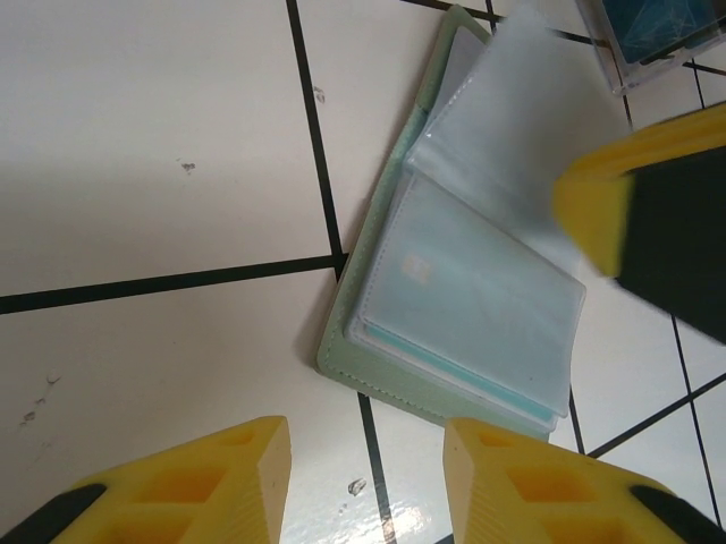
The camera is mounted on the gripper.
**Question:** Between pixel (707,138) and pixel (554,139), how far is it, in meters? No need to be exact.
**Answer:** 0.10 meters

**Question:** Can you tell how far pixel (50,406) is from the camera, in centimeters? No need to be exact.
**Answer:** 10 centimeters

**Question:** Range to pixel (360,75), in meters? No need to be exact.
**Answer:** 0.16 meters

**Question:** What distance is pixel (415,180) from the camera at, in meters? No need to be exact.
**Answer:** 0.17 meters

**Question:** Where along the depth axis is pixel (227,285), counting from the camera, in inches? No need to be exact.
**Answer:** 5 inches

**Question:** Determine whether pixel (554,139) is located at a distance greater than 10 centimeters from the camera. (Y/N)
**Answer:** Y

